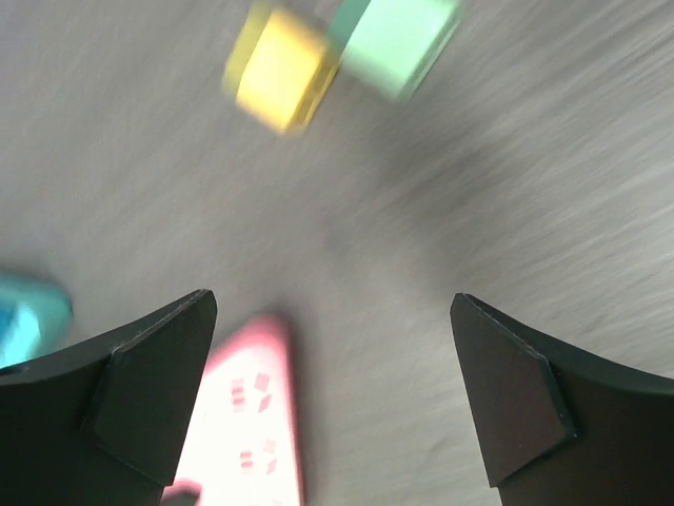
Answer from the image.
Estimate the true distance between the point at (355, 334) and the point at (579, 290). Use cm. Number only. 11.7
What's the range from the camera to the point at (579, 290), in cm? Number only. 18.8
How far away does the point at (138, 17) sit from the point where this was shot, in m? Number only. 0.247
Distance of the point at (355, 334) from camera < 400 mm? yes
